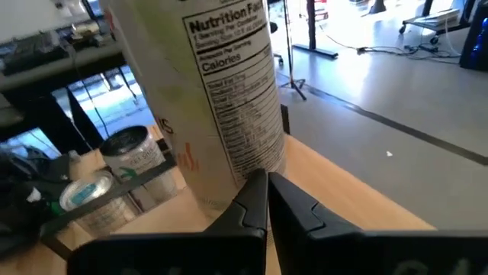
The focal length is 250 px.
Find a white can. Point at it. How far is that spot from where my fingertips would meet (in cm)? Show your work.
Where the fingertips would meet: pixel (273, 179), depth ~ 10.9 cm
White can: pixel (195, 43), depth ~ 8.1 cm
Forward = object depth - fingertip depth = 8.1 - 10.9 = -2.8 cm
Right of the fingertips ~ -2.8 cm
Down from the fingertips ~ -4.9 cm
Straight-line distance = sqrt(forward**2 + right**2 + down**2) = sqrt((-2.8)**2 + (-2.8)**2 + (-4.9)**2) = 6.3 cm
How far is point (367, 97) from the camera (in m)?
2.092
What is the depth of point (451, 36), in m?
2.513
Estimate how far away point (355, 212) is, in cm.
16.1
